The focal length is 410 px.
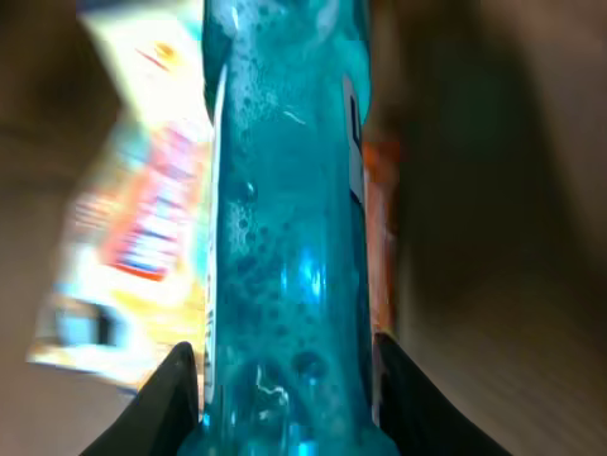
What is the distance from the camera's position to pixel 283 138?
0.297 ft

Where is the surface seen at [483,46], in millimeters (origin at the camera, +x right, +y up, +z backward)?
(81, 82, -190)

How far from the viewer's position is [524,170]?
0.176 meters

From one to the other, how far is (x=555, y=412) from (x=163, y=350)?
0.153 meters

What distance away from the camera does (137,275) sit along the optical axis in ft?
0.555

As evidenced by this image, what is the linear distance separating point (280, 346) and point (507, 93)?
0.160 meters

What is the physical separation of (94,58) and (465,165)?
23.7 centimetres

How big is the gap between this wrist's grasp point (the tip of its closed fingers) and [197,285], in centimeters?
7.3

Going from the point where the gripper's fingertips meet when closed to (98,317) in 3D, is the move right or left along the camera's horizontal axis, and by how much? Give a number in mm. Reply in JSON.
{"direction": "left", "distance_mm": 84}

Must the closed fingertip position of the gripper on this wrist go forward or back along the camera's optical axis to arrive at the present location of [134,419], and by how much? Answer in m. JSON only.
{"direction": "back", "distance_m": 0.033}

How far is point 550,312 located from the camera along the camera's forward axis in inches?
6.48

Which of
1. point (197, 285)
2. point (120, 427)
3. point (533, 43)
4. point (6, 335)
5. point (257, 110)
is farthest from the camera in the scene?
point (6, 335)

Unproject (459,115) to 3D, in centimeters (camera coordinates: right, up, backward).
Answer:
(6.9, 5.0, -18.7)

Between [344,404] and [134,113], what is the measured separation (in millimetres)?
186

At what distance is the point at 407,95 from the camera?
7.69 inches

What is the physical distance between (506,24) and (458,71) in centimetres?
2.8

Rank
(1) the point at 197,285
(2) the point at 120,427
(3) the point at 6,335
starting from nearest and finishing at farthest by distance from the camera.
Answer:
1. (2) the point at 120,427
2. (1) the point at 197,285
3. (3) the point at 6,335

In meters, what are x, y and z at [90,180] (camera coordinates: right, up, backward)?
(-0.130, 0.029, -0.241)

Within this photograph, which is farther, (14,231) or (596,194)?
(14,231)

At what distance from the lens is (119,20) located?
0.196 m

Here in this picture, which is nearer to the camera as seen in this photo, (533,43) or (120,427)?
(120,427)

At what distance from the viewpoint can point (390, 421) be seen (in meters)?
0.081

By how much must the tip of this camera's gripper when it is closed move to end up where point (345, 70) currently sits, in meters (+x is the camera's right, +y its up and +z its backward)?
(0.017, 0.071, -0.001)

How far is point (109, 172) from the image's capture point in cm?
19.8

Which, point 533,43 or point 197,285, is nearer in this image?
point 197,285

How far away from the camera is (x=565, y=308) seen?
163 millimetres

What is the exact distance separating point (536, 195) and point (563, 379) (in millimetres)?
71
